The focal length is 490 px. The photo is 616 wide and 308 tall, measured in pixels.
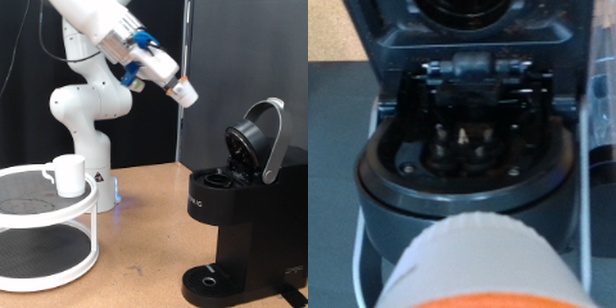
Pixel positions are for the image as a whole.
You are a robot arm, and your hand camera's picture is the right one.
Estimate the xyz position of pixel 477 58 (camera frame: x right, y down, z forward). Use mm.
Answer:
(8, -51, 261)

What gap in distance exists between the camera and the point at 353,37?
0.65 m

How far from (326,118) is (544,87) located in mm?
434

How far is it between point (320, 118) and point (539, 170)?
492mm

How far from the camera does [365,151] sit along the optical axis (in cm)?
23.8

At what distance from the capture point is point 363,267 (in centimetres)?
26.0

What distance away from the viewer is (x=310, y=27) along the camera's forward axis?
2.119 feet

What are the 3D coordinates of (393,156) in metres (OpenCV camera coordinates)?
(-0.034, 0.001, 0.242)

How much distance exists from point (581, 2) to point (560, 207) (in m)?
0.09

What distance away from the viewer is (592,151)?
31.1cm

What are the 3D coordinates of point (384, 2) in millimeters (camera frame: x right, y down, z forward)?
(-40, -78, 251)

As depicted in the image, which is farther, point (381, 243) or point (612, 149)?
point (612, 149)

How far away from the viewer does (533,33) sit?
25.3 cm

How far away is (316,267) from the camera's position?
52.2cm

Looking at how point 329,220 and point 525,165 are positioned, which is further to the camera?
point 329,220

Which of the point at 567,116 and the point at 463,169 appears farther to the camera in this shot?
the point at 567,116

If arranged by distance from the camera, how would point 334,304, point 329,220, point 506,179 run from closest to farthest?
point 506,179, point 334,304, point 329,220

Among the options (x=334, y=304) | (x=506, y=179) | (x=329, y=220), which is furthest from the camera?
(x=329, y=220)

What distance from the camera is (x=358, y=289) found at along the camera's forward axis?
25.3 cm

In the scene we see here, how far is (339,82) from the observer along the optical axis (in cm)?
67.6

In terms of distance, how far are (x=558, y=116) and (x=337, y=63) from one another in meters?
0.51

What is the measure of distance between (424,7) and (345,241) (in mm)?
352
